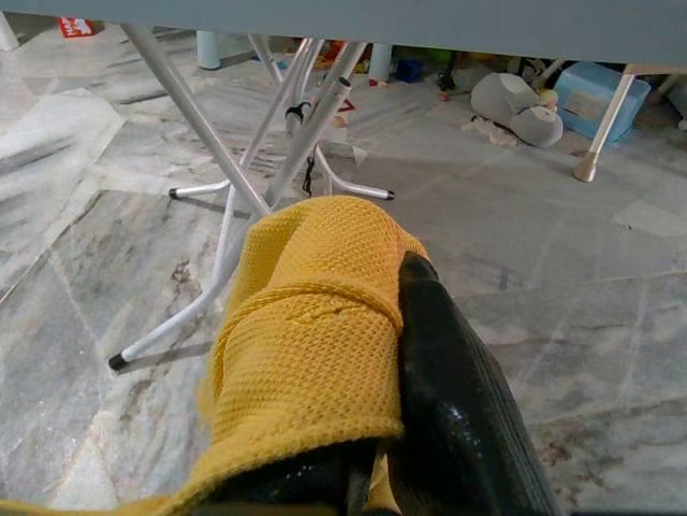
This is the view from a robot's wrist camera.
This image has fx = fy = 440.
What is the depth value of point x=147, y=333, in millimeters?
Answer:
947 mm
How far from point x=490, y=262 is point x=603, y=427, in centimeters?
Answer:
46 cm
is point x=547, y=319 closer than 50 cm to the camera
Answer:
no
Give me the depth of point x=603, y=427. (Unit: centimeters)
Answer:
90 cm
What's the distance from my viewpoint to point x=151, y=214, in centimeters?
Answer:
119 cm
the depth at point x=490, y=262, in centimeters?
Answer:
118 cm
